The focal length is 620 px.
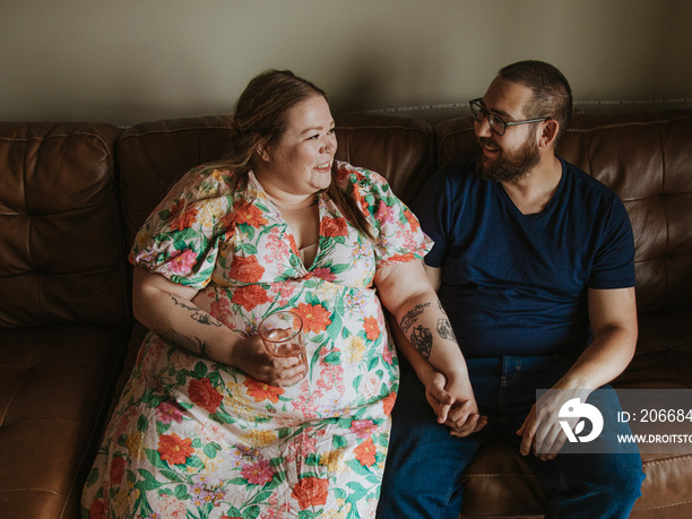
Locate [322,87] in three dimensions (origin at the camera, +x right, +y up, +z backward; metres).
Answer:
(-0.08, 0.62, -2.26)

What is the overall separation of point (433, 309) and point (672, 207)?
0.88 metres

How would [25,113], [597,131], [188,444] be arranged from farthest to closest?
[25,113] → [597,131] → [188,444]

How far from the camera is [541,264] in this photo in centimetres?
172

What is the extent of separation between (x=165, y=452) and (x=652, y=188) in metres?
1.60

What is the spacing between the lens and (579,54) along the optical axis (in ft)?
7.29

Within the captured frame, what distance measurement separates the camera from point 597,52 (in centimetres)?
222

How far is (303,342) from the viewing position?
152 cm

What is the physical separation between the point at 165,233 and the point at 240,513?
693 mm

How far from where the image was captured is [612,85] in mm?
2274

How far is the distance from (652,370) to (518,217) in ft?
2.02

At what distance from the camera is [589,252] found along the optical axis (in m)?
1.70

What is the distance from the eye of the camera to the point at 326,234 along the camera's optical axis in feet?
5.37

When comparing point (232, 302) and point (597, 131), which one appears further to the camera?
point (597, 131)

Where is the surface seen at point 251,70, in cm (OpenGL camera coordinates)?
(-34, 67, -223)

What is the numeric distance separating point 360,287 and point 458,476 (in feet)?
1.77

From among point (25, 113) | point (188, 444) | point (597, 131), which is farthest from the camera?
point (25, 113)

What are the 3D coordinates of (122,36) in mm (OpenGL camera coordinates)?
(-771, 769, -2167)

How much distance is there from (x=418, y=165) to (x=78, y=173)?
3.44 ft

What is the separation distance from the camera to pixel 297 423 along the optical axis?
1.54m

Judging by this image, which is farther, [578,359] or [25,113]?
[25,113]

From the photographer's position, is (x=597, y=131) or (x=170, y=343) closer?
(x=170, y=343)

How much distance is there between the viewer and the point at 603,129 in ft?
6.36
